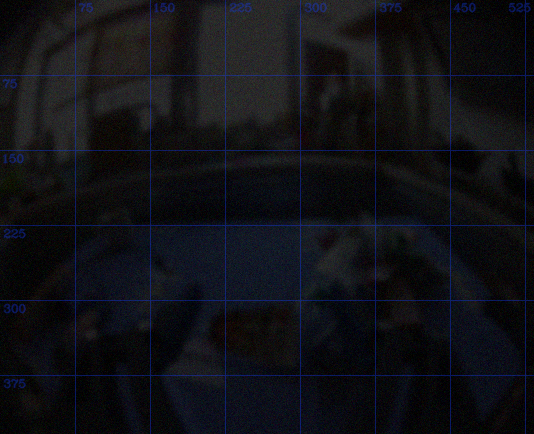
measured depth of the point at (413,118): 92.2cm
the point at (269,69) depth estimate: 111.0cm
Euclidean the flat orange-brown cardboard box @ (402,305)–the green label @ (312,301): 15.0cm
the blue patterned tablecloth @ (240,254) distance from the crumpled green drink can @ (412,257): 34.0cm
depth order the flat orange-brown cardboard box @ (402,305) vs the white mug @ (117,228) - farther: The white mug
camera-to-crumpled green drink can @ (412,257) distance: 28.4cm
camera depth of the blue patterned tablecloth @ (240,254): 43.0cm
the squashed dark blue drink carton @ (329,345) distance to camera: 18.6cm
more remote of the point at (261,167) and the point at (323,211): The point at (323,211)
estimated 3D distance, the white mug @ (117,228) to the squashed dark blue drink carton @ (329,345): 52.4cm
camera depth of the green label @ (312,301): 24.3cm
